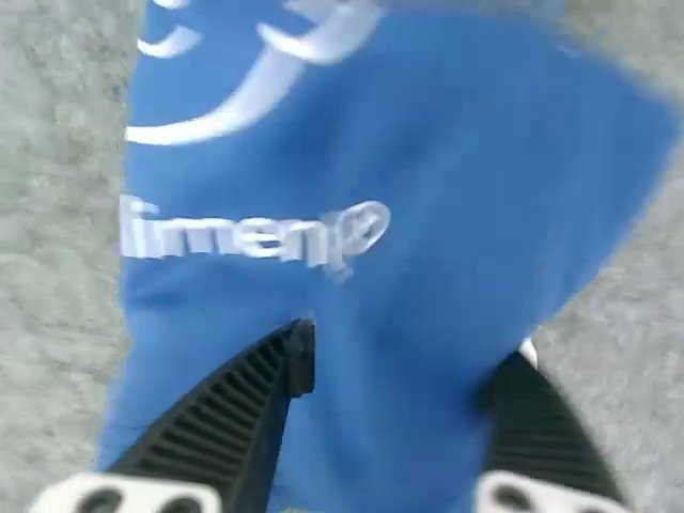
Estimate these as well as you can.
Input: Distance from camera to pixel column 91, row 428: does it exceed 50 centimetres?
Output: no
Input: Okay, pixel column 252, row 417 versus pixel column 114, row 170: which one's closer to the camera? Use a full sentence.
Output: Between pixel column 114, row 170 and pixel column 252, row 417, the nearer to the camera turns out to be pixel column 252, row 417.
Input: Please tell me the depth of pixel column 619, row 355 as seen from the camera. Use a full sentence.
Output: Relative to the camera, pixel column 619, row 355 sits at a depth of 21.7 centimetres.
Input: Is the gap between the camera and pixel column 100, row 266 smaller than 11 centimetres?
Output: no
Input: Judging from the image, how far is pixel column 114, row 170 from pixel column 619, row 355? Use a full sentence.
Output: The distance from pixel column 114, row 170 to pixel column 619, row 355 is 22.6 centimetres.
